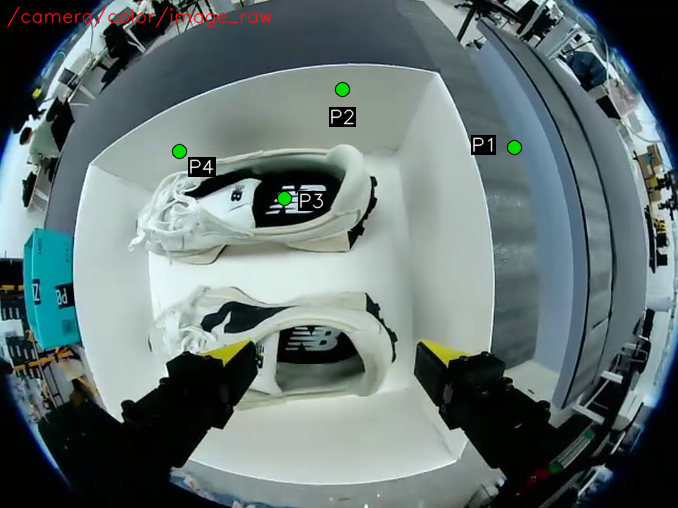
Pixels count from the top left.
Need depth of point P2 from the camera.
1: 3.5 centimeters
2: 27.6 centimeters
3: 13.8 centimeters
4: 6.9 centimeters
3: 13.8 centimeters
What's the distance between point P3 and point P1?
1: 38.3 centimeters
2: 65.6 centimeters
1: 38.3 centimeters
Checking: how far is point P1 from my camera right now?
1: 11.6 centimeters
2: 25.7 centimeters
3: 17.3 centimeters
2: 25.7 centimeters
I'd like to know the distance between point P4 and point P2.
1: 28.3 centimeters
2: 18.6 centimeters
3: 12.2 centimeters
2: 18.6 centimeters
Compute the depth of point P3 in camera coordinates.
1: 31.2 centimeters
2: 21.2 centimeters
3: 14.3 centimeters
2: 21.2 centimeters
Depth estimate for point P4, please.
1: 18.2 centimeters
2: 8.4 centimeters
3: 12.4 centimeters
1: 18.2 centimeters
